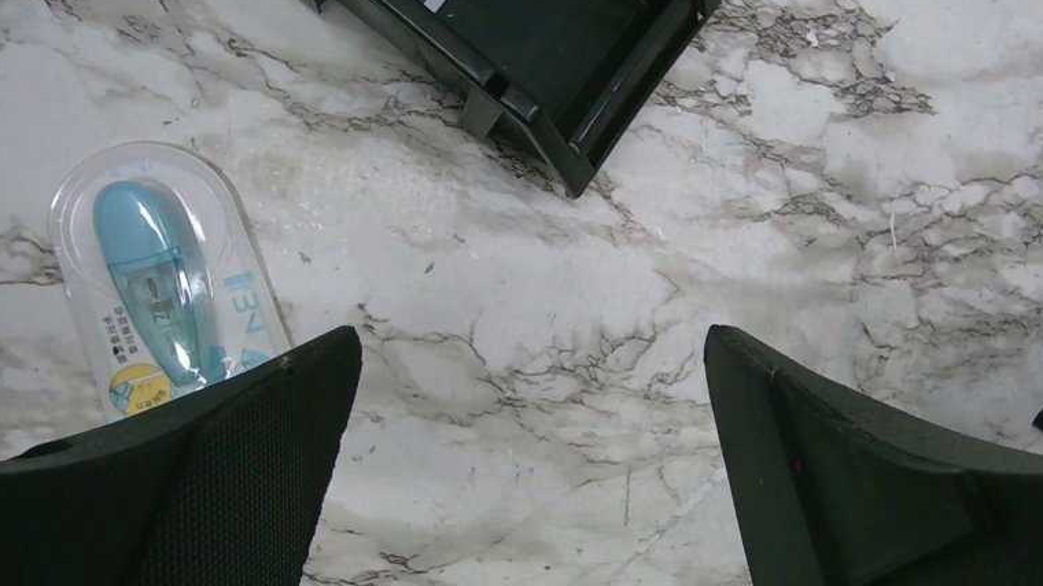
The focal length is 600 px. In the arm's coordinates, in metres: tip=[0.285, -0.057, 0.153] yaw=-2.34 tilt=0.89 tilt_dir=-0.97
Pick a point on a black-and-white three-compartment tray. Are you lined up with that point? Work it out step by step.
Black-and-white three-compartment tray: pixel (620, 78)
Spot straight below the gripper: (473, 300)
Offset right in the image ≈ 0.058 m
Offset up in the image ≈ 0.097 m
Image right, in the arm's axes = (cos(yaw), sin(yaw)) = (cos(-2.34), sin(-2.34)) = (-0.696, -0.718)
Image up, in the arm's axes = (-sin(yaw), cos(yaw)) = (0.718, -0.696)
Move = offset right × image right + offset up × image up = 0.058 × (-0.696, -0.718) + 0.097 × (0.718, -0.696) = (0.029, -0.109) m
New position = tip + move = (0.285, -0.057) + (0.029, -0.109) = (0.314, -0.166) m
Distance to move = √(0.029² + (-0.109)²) = 0.113 m
Lined up (within 0.02 m)? 0.113 ≥ 0.02, so no
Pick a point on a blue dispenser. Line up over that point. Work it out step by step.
Blue dispenser: pixel (161, 291)
Spot straight below the gripper: (473, 300)
Offset right in the image ≈ -0.128 m
Offset up in the image ≈ 0.007 m
Image right, in the arm's axes = (cos(yaw), sin(yaw)) = (cos(-2.34), sin(-2.34)) = (-0.696, -0.718)
Image up, in the arm's axes = (-sin(yaw), cos(yaw)) = (0.718, -0.696)
Move = offset right × image right + offset up × image up = -0.128 × (-0.696, -0.718) + 0.007 × (0.718, -0.696) = (0.094, 0.087) m
New position = tip + move = (0.285, -0.057) + (0.094, 0.087) = (0.379, 0.030) m
Distance to move = √(0.094² + 0.087²) = 0.128 m
Lined up already (within 0.02 m)? 0.128 ≥ 0.02, so no
